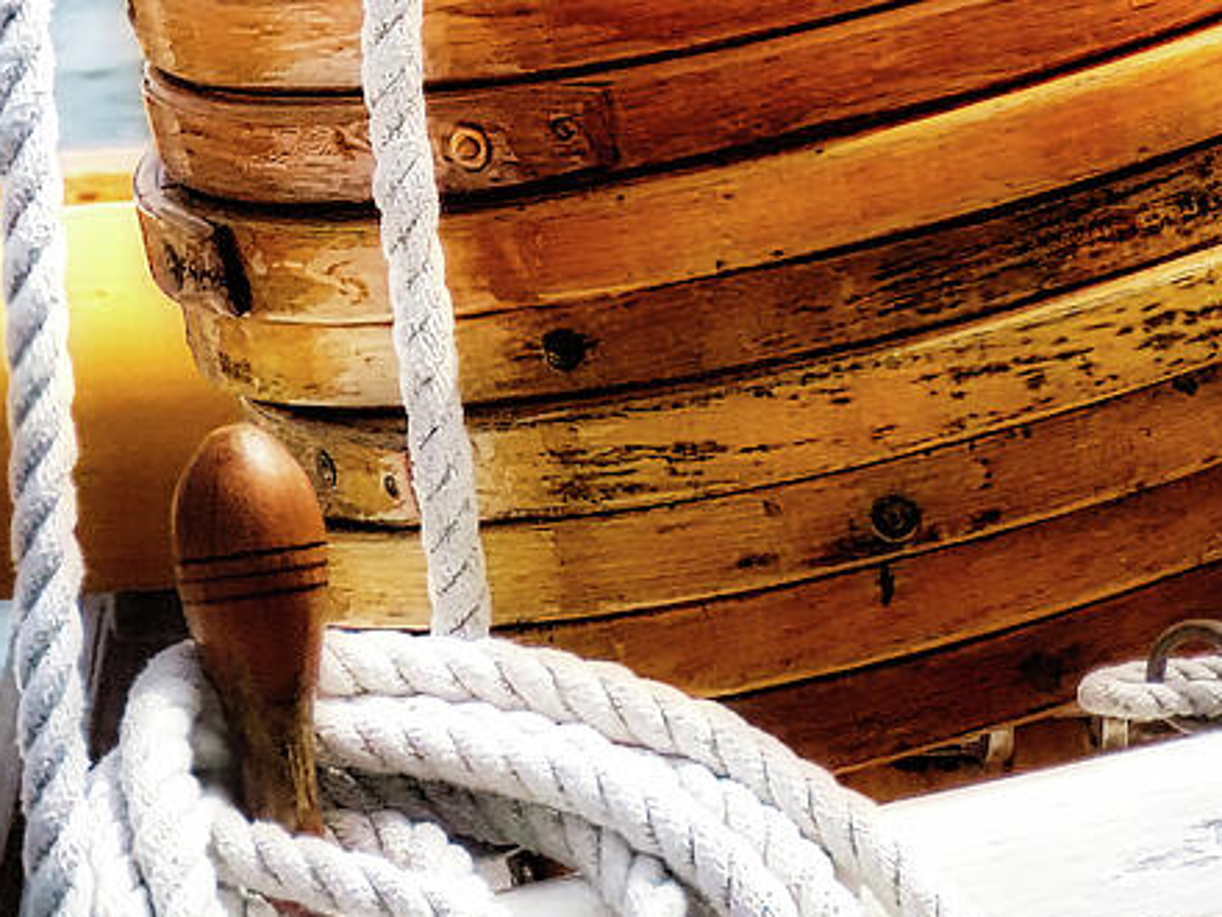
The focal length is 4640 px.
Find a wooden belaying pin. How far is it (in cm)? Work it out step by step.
Location: (256, 609)
Edges: (231, 423), (287, 829)
Apparent size = √((287 − 231)² + (829 − 423)²) = 410 px
Real size ≈ 11.1 cm
Distance from the camera = focal length × real size ÷ apparent size = 4640 × 11.1 ÷ 410 = 125.6 cm
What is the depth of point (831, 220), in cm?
155.6
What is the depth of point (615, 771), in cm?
128.9
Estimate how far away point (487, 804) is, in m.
1.302
